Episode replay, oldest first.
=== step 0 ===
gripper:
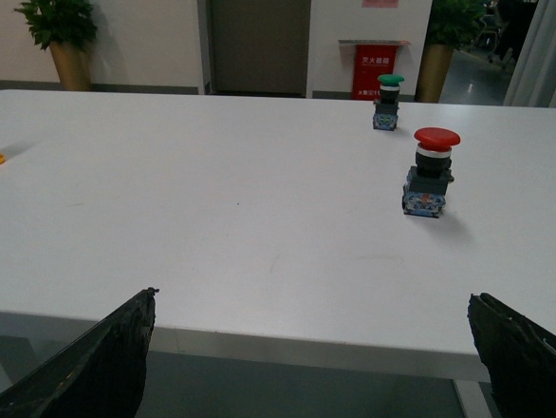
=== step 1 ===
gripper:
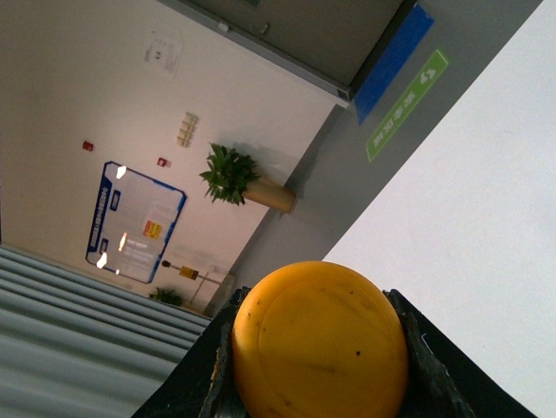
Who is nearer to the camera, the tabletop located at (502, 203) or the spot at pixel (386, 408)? The spot at pixel (386, 408) is in front.
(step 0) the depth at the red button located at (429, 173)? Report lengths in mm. Maybe 328 mm.
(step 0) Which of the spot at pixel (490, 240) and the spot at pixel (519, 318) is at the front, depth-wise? The spot at pixel (519, 318) is nearer the lens.
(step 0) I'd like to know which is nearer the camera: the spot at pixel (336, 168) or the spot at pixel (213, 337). The nearer one is the spot at pixel (213, 337).
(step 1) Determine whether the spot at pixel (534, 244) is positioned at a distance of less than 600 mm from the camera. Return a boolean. True
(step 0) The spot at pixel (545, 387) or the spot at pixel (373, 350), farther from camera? The spot at pixel (373, 350) is further away.
